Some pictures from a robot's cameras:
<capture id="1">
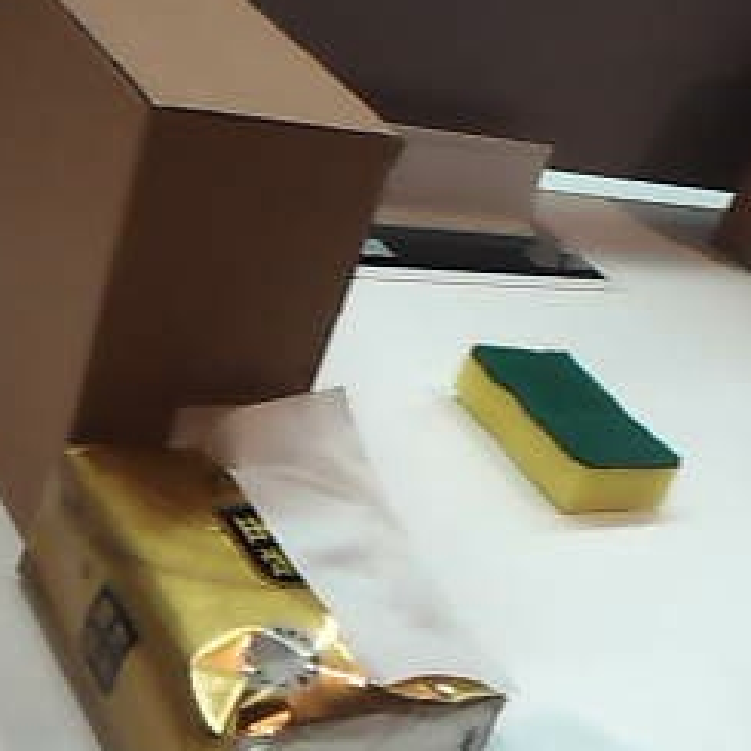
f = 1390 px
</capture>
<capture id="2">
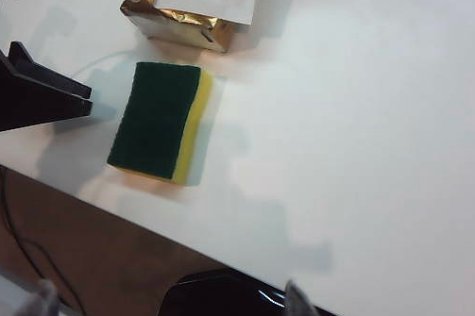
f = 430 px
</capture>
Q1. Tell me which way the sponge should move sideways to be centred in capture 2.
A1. right

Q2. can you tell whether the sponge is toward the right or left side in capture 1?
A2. right

